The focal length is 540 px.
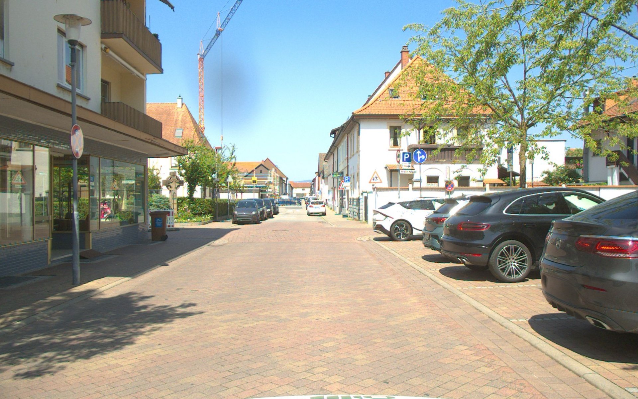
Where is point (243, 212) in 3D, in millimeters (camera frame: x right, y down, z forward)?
(-5146, 993, 34116)

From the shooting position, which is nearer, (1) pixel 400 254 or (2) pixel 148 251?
(1) pixel 400 254

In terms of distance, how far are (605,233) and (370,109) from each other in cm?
3127

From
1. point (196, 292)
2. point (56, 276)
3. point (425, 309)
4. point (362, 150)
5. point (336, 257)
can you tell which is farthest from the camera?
point (362, 150)

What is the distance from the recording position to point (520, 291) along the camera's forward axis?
8787 millimetres

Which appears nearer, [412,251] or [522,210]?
[522,210]

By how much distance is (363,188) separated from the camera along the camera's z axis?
35.6 meters

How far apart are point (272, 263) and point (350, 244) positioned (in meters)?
5.95

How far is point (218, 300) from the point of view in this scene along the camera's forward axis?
8.24 meters

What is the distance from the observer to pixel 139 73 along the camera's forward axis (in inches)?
750

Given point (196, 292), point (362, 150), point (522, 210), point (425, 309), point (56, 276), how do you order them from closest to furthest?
1. point (425, 309)
2. point (196, 292)
3. point (522, 210)
4. point (56, 276)
5. point (362, 150)

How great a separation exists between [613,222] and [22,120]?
1130 cm

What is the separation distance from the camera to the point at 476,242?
379 inches

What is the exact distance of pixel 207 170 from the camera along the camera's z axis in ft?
124

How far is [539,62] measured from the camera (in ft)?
37.3

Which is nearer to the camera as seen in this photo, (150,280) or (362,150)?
(150,280)

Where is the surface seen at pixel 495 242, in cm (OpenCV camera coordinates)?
(306, 79, 957)

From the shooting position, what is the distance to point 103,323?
6.88 meters

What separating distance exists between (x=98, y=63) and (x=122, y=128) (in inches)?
139

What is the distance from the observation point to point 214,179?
35.5 m

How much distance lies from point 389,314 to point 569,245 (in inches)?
99.5

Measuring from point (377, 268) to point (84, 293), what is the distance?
19.7 feet

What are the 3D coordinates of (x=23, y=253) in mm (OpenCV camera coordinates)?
(-6380, 1166, 11394)
